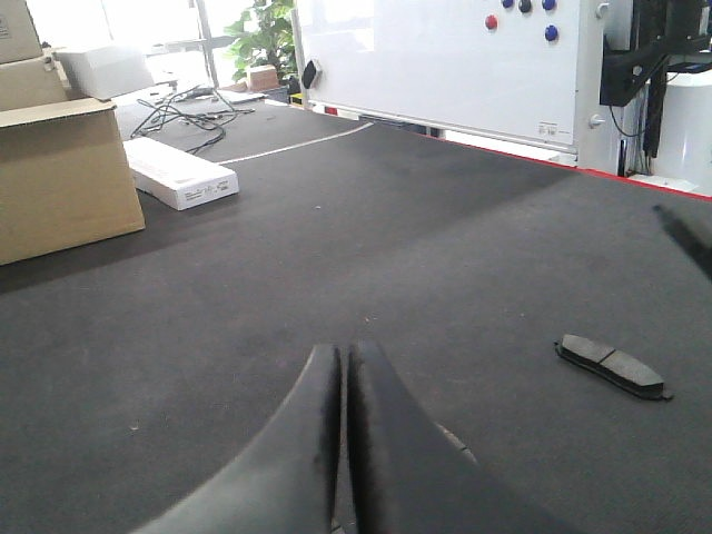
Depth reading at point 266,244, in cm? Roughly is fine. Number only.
91
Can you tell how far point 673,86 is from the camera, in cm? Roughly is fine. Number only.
117
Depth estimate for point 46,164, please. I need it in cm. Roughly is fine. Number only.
92
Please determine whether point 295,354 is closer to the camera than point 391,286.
Yep
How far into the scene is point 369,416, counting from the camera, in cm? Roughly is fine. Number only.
9
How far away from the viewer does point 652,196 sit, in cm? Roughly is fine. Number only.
93
